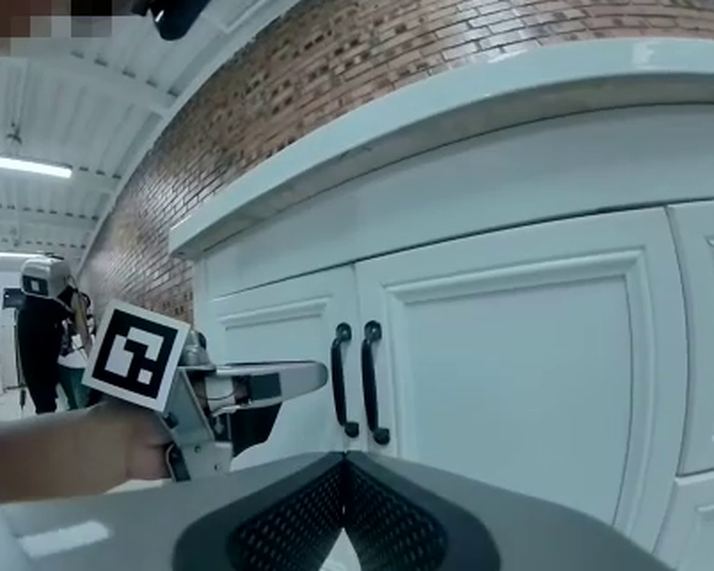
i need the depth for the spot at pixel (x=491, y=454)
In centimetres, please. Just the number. 18.1
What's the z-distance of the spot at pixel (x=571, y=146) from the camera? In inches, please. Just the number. 6.9
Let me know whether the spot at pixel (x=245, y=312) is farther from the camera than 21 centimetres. yes
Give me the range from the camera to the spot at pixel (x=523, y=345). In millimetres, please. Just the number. 180
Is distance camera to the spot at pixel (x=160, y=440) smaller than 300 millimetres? yes
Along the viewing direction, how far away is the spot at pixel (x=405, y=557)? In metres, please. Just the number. 0.057
